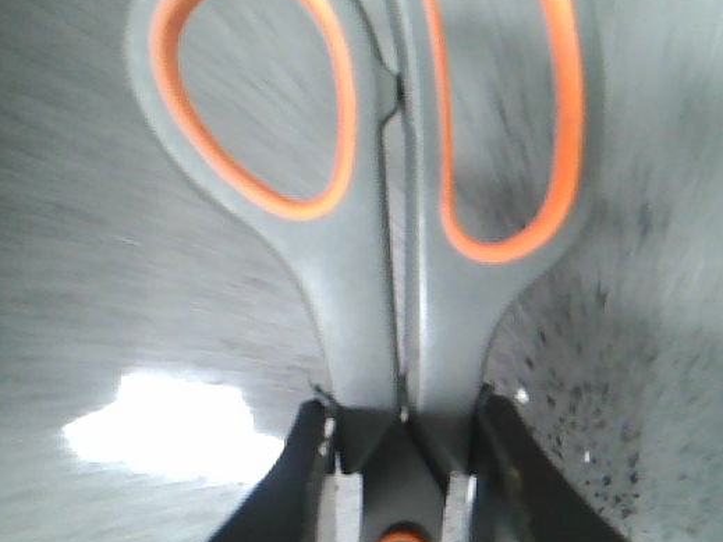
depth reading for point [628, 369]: 8 inches
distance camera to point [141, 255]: 9 inches
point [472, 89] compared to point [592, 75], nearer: Point [592, 75]
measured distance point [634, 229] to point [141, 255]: 6 inches
